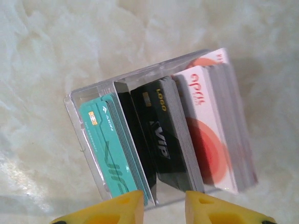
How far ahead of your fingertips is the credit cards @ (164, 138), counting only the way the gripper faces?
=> 0.060 m
